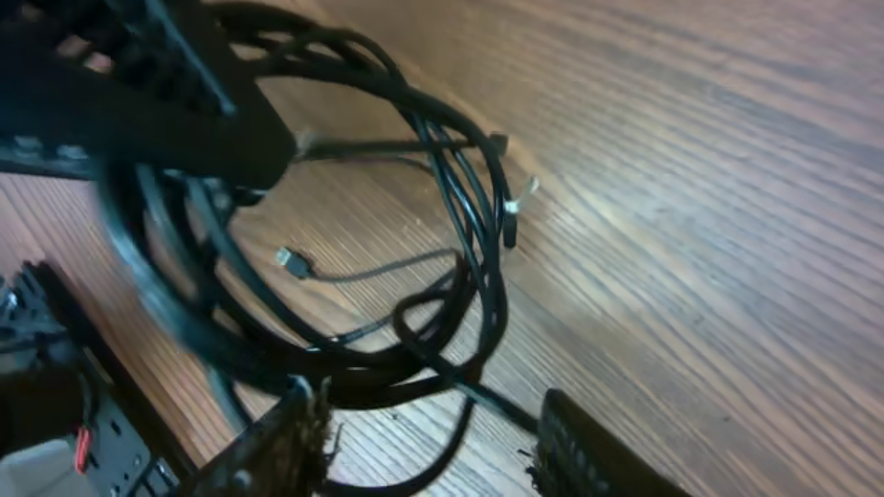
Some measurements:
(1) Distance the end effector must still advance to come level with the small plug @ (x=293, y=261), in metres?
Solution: approximately 0.238 m
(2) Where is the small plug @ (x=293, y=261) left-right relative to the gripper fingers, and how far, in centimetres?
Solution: left: 11.4 cm
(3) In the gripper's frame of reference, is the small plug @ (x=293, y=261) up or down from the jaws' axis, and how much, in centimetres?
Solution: down: 8.4 cm
